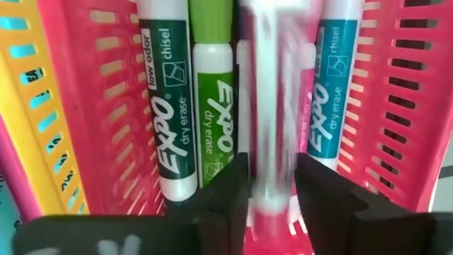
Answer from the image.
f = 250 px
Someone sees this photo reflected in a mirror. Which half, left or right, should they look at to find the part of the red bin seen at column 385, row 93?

Left.

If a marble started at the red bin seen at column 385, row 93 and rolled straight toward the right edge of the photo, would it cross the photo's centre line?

No.

